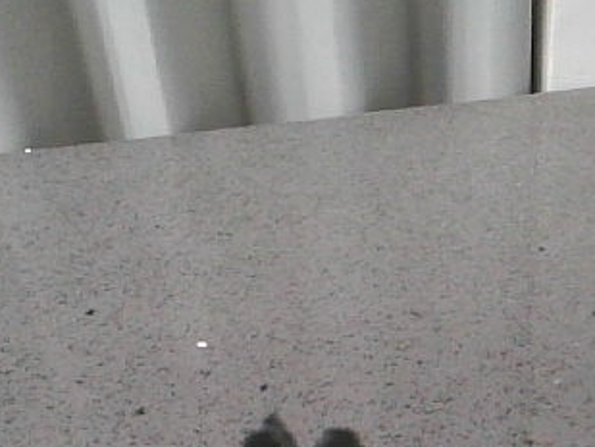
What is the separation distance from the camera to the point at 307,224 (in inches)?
22.43

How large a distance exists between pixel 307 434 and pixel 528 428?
3.84 inches

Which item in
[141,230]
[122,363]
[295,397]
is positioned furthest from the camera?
[141,230]

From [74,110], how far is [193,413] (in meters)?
0.339

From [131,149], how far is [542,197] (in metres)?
0.292

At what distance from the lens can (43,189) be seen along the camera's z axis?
25.25 inches

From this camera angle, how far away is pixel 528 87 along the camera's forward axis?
69.8 centimetres

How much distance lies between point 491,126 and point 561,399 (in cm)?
27.0

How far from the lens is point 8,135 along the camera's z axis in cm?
71.1

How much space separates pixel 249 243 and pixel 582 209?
0.196m

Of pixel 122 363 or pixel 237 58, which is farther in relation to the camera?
pixel 237 58

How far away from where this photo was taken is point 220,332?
0.491 m

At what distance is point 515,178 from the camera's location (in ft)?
1.933

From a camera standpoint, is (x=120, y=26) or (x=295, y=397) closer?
(x=295, y=397)

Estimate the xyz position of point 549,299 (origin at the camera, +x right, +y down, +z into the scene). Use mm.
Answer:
(130, 39, 485)

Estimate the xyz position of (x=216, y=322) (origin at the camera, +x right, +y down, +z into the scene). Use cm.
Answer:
(-4.3, 5.3, 49.9)

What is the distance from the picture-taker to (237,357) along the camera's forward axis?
1.552 ft

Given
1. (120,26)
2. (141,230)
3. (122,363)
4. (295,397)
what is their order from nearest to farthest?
(295,397), (122,363), (141,230), (120,26)

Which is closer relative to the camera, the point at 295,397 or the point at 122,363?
the point at 295,397

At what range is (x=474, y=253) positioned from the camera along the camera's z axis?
526 mm

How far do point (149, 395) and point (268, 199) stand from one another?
18.3 centimetres

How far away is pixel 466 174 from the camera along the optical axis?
600mm

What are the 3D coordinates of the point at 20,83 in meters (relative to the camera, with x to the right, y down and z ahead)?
(-0.203, -0.102, 0.693)
